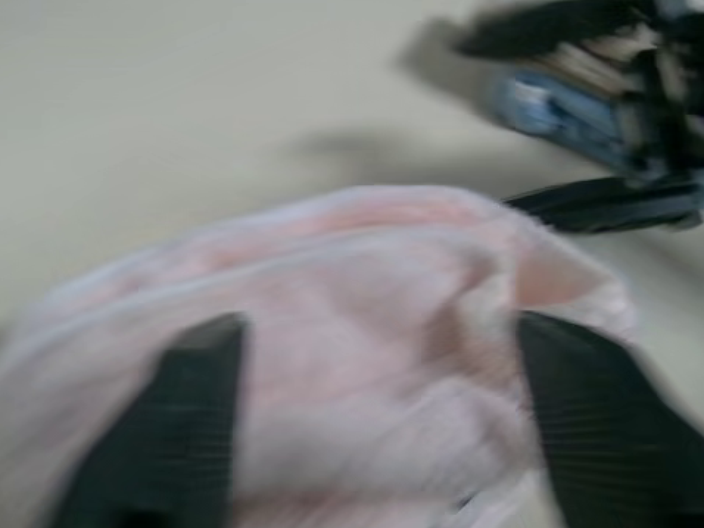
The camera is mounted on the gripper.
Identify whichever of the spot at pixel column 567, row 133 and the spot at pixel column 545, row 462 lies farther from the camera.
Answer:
The spot at pixel column 567, row 133
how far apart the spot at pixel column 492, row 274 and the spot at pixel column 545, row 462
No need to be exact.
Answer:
8 cm
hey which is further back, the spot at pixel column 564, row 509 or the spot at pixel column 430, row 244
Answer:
The spot at pixel column 430, row 244
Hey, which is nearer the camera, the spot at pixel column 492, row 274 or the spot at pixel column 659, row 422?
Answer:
The spot at pixel column 659, row 422
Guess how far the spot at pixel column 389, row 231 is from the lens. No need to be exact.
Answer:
17 cm
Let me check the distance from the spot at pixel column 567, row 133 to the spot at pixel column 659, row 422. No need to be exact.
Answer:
32 cm
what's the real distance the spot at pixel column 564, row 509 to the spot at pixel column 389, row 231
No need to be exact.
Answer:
10 cm
